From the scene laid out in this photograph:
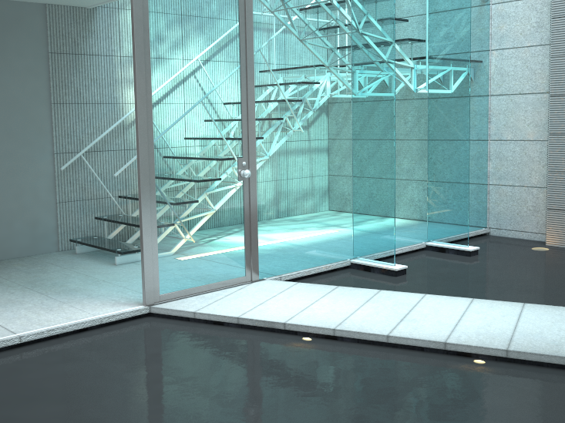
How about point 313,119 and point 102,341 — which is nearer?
point 102,341

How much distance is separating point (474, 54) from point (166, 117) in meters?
3.28

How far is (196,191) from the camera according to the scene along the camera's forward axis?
4060mm

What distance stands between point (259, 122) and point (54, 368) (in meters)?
2.02

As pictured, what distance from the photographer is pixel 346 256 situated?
505 centimetres

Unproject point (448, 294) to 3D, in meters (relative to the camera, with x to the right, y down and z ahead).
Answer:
(1.03, 0.51, 4.28)

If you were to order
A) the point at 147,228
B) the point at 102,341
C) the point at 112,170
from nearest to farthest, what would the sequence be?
the point at 102,341, the point at 147,228, the point at 112,170

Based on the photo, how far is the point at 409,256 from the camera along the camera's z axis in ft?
18.0

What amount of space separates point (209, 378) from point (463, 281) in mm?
2270

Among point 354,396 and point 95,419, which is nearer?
point 95,419

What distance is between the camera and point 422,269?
16.4ft

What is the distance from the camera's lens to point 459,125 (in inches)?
213

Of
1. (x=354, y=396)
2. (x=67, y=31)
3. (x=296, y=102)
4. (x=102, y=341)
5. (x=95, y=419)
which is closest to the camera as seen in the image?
(x=95, y=419)

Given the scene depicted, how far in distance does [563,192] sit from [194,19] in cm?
343

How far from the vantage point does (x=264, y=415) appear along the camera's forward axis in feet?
8.45

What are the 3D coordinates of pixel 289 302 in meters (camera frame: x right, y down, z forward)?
(0.04, 0.52, 3.92)

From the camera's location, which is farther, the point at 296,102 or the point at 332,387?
the point at 296,102

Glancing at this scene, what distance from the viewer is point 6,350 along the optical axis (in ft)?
10.9

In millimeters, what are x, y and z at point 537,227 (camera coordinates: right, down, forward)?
(2217, 139, 6050)

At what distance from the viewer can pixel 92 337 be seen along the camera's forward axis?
3511mm

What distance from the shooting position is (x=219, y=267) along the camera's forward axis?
4.23 metres

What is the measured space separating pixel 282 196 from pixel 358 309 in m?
1.09

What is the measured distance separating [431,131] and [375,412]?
343 cm
